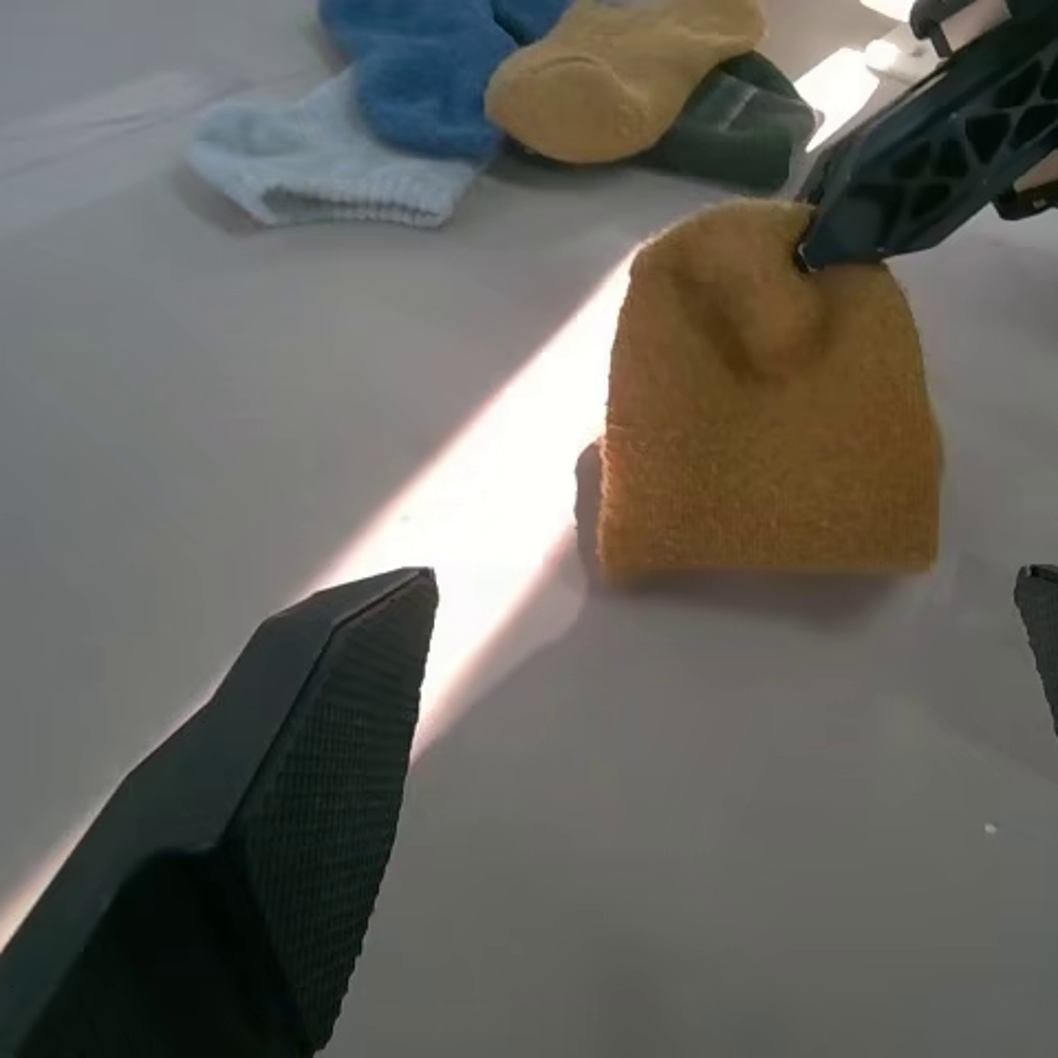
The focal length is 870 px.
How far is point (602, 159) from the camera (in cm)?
33.6
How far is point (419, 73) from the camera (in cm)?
34.3
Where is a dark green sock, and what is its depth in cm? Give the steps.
Location: (743, 126)
Endpoints: (690, 100), (785, 182)
Apparent size = sqrt((785 - 690)^2 + (182 - 100)^2) = 125 px
Physical size ≈ 5.4 cm
Depth = focal length * physical size / apparent size = 870 * 5.4 / 125 = 37.6 cm
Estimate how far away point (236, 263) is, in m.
0.273
